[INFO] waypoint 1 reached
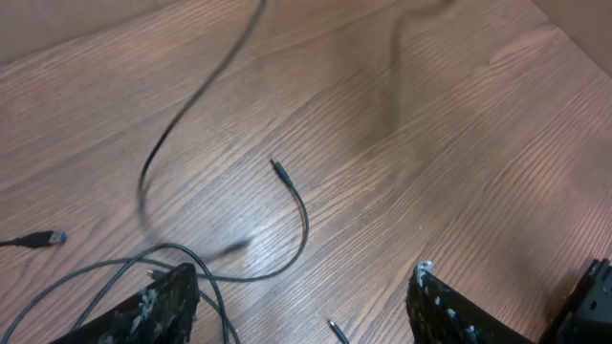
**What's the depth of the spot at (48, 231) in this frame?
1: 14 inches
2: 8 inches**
1: 14 inches

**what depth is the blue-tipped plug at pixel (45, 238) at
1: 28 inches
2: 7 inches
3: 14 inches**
3: 14 inches

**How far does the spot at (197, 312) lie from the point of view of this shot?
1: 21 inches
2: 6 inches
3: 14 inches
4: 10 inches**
3: 14 inches

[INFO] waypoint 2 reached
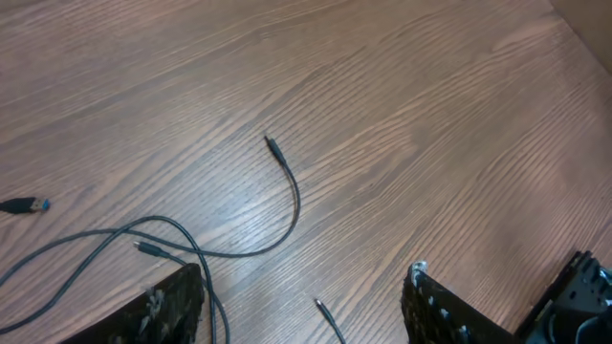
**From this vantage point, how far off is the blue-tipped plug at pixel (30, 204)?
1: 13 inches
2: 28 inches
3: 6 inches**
1: 13 inches

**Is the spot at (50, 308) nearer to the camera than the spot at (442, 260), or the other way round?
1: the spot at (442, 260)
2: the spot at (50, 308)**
2: the spot at (50, 308)

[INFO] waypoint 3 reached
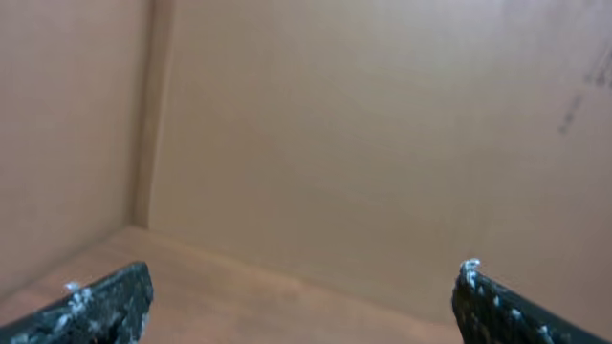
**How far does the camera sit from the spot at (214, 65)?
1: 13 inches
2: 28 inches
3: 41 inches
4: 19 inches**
2: 28 inches

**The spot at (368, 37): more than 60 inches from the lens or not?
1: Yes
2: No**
2: No

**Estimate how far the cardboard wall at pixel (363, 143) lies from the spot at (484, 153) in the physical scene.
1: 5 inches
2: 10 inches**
2: 10 inches

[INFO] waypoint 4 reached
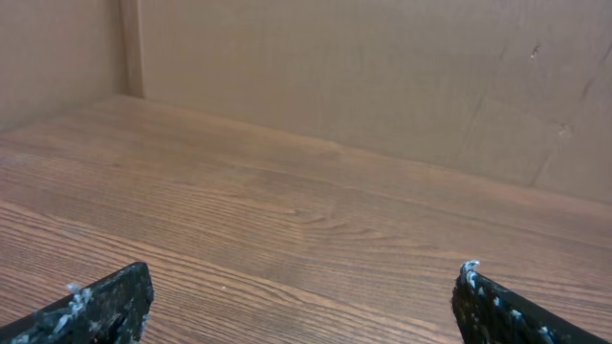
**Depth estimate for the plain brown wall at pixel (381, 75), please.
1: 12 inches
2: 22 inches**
2: 22 inches

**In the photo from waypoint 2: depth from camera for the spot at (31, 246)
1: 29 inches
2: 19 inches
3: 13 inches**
3: 13 inches

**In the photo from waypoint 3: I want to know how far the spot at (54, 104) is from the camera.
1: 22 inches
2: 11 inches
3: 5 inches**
1: 22 inches

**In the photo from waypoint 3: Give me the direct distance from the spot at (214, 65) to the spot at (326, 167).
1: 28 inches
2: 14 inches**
2: 14 inches

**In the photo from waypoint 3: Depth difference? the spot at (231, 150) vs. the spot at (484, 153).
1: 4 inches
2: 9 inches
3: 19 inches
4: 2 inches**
1: 4 inches

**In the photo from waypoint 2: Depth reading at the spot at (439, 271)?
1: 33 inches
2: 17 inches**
2: 17 inches

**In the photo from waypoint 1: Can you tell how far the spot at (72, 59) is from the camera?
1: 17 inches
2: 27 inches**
1: 17 inches

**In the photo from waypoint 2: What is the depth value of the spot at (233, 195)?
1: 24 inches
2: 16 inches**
2: 16 inches

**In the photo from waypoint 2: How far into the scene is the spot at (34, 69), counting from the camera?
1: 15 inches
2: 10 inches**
1: 15 inches

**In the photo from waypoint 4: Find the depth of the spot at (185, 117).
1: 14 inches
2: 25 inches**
2: 25 inches

